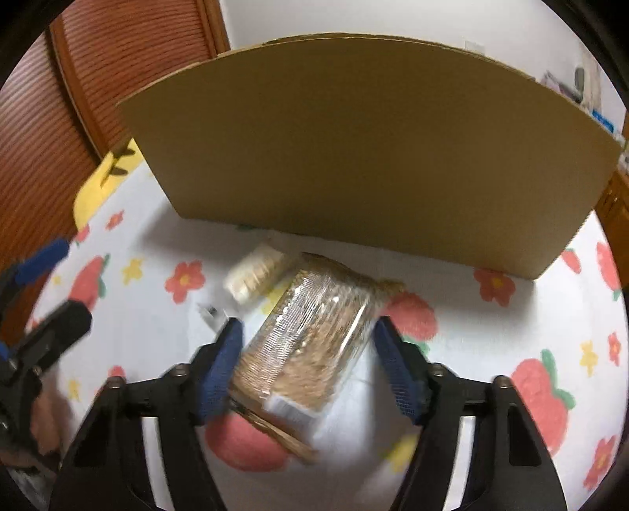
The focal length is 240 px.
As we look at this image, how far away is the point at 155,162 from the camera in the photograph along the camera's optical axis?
0.144 metres

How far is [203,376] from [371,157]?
0.112 m

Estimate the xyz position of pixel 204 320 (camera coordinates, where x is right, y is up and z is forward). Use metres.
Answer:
(-0.064, -0.037, 0.138)

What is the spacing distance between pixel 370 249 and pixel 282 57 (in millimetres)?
122

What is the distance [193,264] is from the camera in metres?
0.165

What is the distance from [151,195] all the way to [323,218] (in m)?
0.223

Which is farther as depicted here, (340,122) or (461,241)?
(461,241)

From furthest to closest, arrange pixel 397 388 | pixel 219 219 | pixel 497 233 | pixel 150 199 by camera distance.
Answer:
1. pixel 150 199
2. pixel 219 219
3. pixel 497 233
4. pixel 397 388

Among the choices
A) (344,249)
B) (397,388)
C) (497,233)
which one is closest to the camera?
(397,388)

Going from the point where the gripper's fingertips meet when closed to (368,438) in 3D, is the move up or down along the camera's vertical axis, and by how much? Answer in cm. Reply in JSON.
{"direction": "down", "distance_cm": 4.8}

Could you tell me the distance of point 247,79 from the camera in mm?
79

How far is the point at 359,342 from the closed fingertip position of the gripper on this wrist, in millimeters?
31

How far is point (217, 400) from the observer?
0.077m

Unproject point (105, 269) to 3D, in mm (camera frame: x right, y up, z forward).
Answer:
(-200, -9, 178)

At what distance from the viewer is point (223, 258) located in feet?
0.543

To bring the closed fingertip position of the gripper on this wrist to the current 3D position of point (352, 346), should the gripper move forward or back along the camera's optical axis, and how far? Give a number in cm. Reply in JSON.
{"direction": "back", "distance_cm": 2.3}

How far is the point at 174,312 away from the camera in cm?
14.3

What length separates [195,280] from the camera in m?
0.156

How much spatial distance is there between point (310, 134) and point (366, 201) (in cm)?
4.6

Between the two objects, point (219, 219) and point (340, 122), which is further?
point (219, 219)

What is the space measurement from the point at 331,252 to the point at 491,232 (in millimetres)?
101

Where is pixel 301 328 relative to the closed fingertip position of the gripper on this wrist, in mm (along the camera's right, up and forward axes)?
(-4, 5, -19)

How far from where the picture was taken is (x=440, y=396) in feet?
0.198

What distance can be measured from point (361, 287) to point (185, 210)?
159 millimetres

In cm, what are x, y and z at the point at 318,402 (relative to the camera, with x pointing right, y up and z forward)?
(0.4, -6.1, 9.2)

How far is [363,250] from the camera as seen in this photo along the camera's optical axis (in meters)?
0.154

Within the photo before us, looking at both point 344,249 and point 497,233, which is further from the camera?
point 344,249
